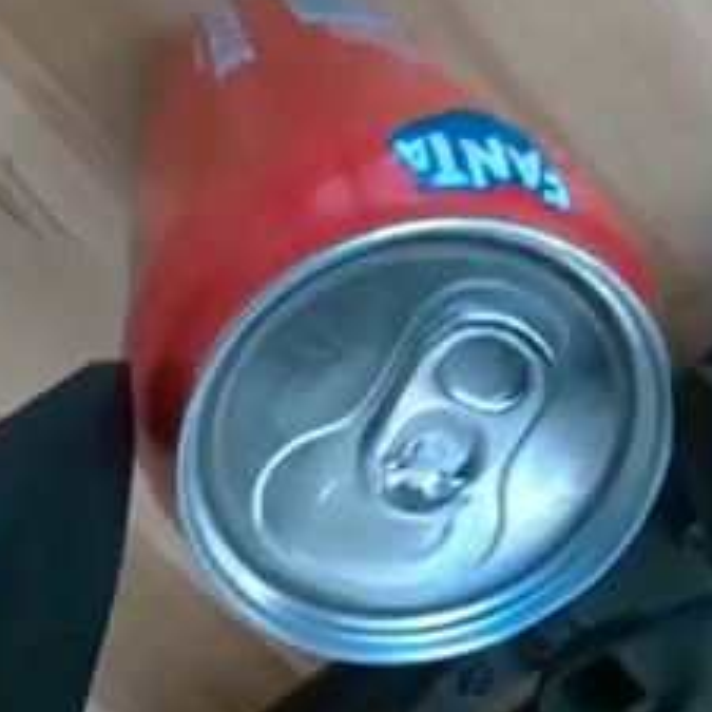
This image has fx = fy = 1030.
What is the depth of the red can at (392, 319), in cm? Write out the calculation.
Physical span ≈ 5.4 cm
Opposite edges: (131, 319), (650, 319)
Span in pixels = 650 - 131 = 519 px
Depth = focal length × physical span / span in pixels = 1030 × 5.4 / 519 = 10.7 cm
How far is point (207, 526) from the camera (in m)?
0.10
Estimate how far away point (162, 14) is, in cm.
20.6
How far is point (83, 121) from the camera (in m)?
0.21
